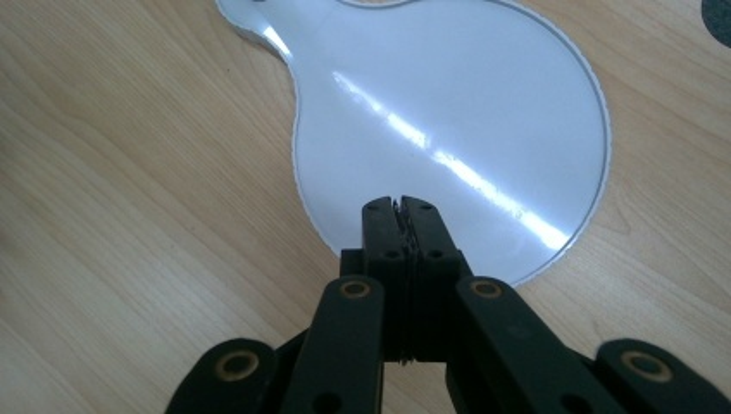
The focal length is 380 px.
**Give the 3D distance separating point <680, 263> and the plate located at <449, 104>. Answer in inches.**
5.9in.

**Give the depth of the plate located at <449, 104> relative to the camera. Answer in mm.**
206mm.

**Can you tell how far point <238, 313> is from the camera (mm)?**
229mm.

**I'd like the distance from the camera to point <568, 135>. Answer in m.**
0.197m.

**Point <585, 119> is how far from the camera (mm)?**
196mm.

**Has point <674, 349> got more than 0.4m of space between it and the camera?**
No.

